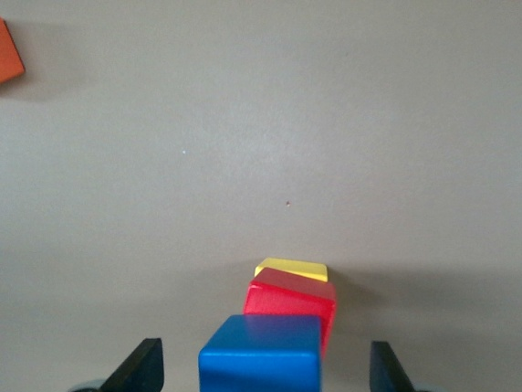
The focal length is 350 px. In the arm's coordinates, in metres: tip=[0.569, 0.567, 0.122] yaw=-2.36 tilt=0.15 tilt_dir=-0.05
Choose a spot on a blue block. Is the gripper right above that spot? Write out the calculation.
Blue block: pixel (262, 376)
Where the gripper would land: (271, 349)
Gap right in the picture ≈ 0.001 m
Gap up in the picture ≈ -0.002 m
Picture right, in the arm's axes = (cos(yaw), sin(yaw)) = (cos(-2.36), sin(-2.36)) = (-0.710, -0.704)
Picture up, in the arm's axes = (-sin(yaw), cos(yaw)) = (0.704, -0.710)
Move = gap right × picture right + gap up × picture up = 0.001 × (-0.710, -0.704) + (-0.002) × (0.704, -0.710) = (-0.002, 0.001) m
New position = tip + move = (0.569, 0.567) + (-0.002, 0.001) = (0.567, 0.568) m
Distance to move = √((-0.002)² + 0.001²) = 0.002 m
Lined up (within 0.02 m)? 0.002 < 0.02, so yes
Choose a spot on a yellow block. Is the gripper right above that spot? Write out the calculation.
Yellow block: pixel (290, 269)
Where the gripper would land: (271, 349)
Gap right in the picture ≈ 0.000 m
Gap up in the picture ≈ 0.025 m
Picture right, in the arm's axes = (cos(yaw), sin(yaw)) = (cos(-2.36), sin(-2.36)) = (-0.710, -0.704)
Picture up, in the arm's axes = (-sin(yaw), cos(yaw)) = (0.704, -0.710)
Move = gap right × picture right + gap up × picture up = 0.000 × (-0.710, -0.704) + 0.025 × (0.704, -0.710) = (0.018, -0.018) m
New position = tip + move = (0.569, 0.567) + (0.018, -0.018) = (0.587, 0.549) m
Distance to move = √(0.018² + (-0.018)²) = 0.025 m
Lined up (within 0.02 m)? 0.025 ≥ 0.02, so no
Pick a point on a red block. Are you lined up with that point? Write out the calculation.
Red block: pixel (290, 306)
Where the gripper would land: (271, 349)
Gap right in the picture ≈ 0.006 m
Gap up in the picture ≈ 0.013 m
Picture right, in the arm's axes = (cos(yaw), sin(yaw)) = (cos(-2.36), sin(-2.36)) = (-0.710, -0.704)
Picture up, in the arm's axes = (-sin(yaw), cos(yaw)) = (0.704, -0.710)
Move = gap right × picture right + gap up × picture up = 0.006 × (-0.710, -0.704) + 0.013 × (0.704, -0.710) = (0.005, -0.013) m
New position = tip + move = (0.569, 0.567) + (0.005, -0.013) = (0.574, 0.554) m
Distance to move = √(0.005² + (-0.013)²) = 0.014 m
Lined up (within 0.02 m)? 0.014 < 0.02, so yes
